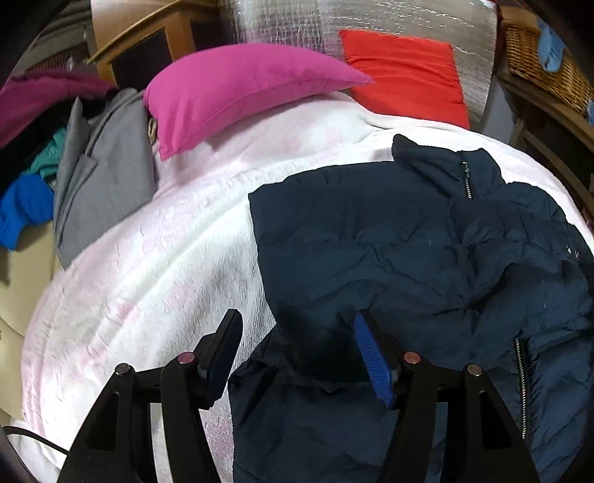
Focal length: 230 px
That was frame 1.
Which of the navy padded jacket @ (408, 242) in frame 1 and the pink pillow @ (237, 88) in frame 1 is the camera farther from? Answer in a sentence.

Between the pink pillow @ (237, 88) in frame 1 and the navy padded jacket @ (408, 242) in frame 1, the one that lies farther from the camera is the pink pillow.

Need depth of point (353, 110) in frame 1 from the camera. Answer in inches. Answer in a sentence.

The distance between the lens and point (353, 110) in frame 1 is 14.9 in.

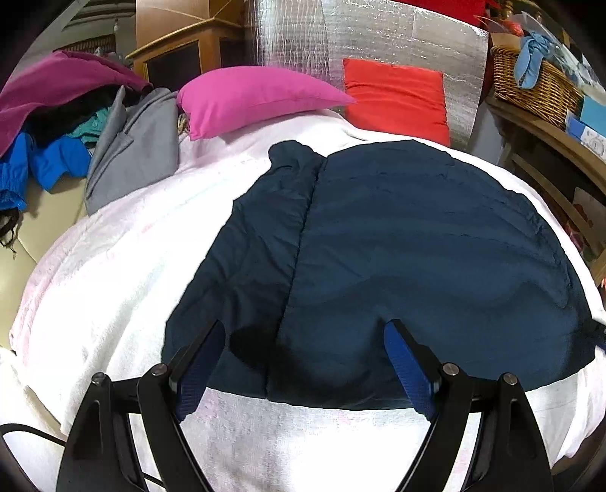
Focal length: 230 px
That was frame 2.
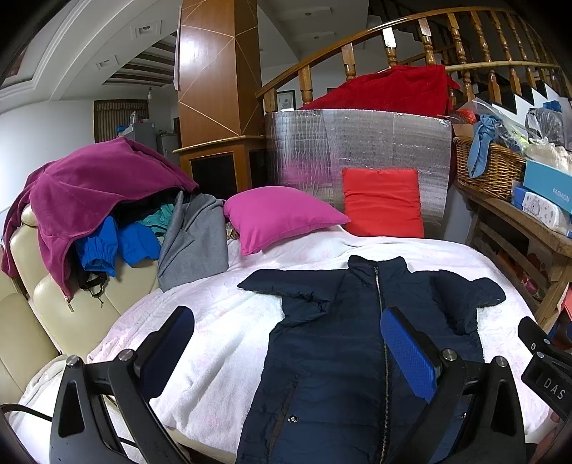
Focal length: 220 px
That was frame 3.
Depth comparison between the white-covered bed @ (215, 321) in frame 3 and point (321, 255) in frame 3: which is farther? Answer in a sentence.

Of the white-covered bed @ (215, 321) in frame 3 and point (321, 255) in frame 3, the more remote from the camera is point (321, 255) in frame 3.

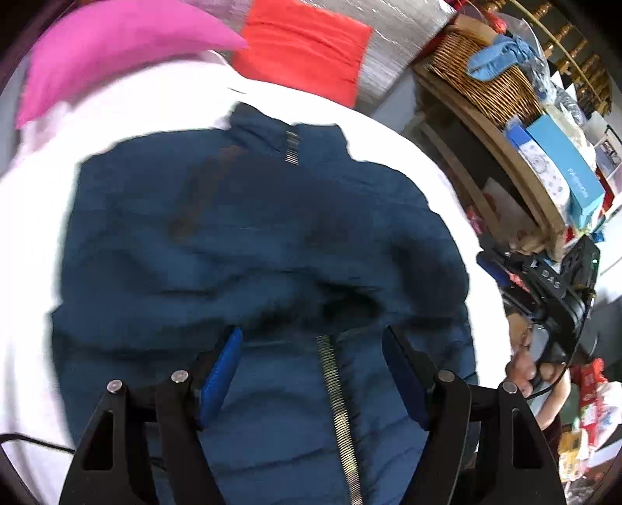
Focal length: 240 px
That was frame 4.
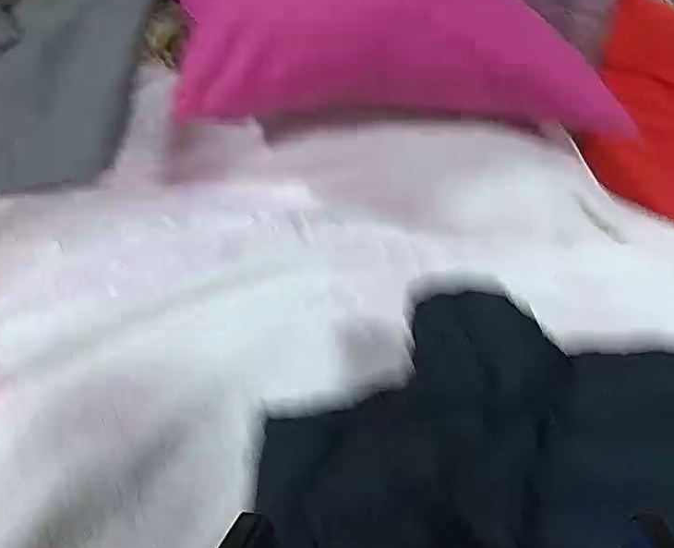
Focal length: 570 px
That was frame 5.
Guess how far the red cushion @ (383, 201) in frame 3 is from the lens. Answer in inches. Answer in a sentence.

The photo places the red cushion @ (383, 201) in frame 3 at a depth of 37.1 in.

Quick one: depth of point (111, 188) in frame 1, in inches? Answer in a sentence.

The z-distance from the camera to point (111, 188) in frame 1 is 12.1 in.

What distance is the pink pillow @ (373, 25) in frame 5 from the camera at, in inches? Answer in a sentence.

The photo places the pink pillow @ (373, 25) in frame 5 at a depth of 14.5 in.

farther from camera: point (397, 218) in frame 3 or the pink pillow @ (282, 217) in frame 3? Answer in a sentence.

Looking at point (397, 218) in frame 3 and the pink pillow @ (282, 217) in frame 3, the one further back is point (397, 218) in frame 3.

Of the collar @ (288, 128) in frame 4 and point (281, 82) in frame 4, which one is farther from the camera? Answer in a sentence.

Of point (281, 82) in frame 4 and the collar @ (288, 128) in frame 4, the camera is farther from point (281, 82) in frame 4.

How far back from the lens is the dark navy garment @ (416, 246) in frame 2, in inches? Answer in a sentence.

The range from the camera to the dark navy garment @ (416, 246) in frame 2 is 6.2 in.

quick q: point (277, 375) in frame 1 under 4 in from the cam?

nope

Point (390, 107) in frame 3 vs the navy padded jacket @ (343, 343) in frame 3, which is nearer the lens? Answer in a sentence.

Comparing point (390, 107) in frame 3 with the navy padded jacket @ (343, 343) in frame 3, the nearer to the camera is the navy padded jacket @ (343, 343) in frame 3.

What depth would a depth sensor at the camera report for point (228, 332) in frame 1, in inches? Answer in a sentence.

The estimated depth of point (228, 332) in frame 1 from the camera is 3.7 in.

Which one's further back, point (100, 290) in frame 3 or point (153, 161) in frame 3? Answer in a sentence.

Given point (100, 290) in frame 3 and point (153, 161) in frame 3, the farther one from the lens is point (153, 161) in frame 3.

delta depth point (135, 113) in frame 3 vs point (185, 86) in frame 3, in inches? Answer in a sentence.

Relative to the camera, point (135, 113) in frame 3 is deeper than point (185, 86) in frame 3 by 77.1 in.

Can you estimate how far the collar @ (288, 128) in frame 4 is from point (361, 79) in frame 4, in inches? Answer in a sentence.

distance from point (361, 79) in frame 4 to the collar @ (288, 128) in frame 4 is roughly 29.3 in

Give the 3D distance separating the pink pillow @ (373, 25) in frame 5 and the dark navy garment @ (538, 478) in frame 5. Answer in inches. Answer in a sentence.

The pink pillow @ (373, 25) in frame 5 and the dark navy garment @ (538, 478) in frame 5 are 12.3 in apart.

